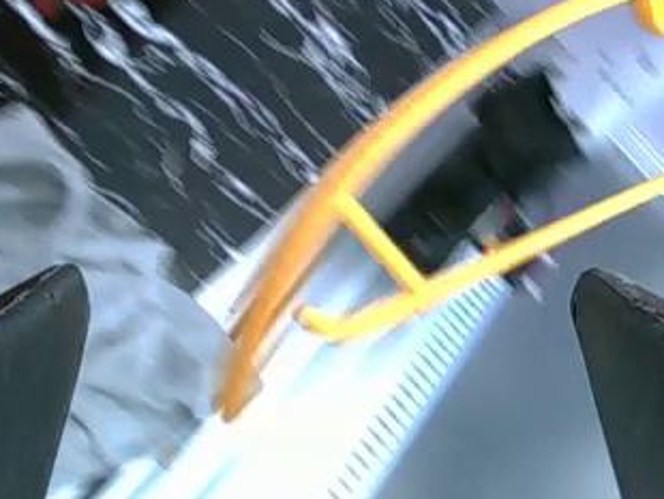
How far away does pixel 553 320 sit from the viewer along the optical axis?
725 millimetres

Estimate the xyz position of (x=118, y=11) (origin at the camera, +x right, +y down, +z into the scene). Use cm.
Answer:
(-16.3, -18.2, 62.6)

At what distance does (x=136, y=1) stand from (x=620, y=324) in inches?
22.98

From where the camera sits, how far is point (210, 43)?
2.164ft

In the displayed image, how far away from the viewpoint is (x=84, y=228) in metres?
0.47

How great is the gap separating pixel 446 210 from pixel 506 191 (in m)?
0.05

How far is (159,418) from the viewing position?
48.9 centimetres

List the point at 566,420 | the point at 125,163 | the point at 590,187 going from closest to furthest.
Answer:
the point at 125,163, the point at 566,420, the point at 590,187

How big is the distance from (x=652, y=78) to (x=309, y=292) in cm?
28.7

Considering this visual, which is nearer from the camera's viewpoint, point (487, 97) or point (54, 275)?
point (54, 275)

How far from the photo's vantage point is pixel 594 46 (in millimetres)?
607

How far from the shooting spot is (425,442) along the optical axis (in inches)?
23.92

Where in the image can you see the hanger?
(545, 24)

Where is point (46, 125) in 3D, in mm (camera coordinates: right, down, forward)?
(-191, -84, 556)

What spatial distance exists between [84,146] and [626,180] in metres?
0.56

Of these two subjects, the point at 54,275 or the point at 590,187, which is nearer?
the point at 54,275

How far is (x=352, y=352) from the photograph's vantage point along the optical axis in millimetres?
608

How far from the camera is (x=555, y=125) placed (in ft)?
1.99
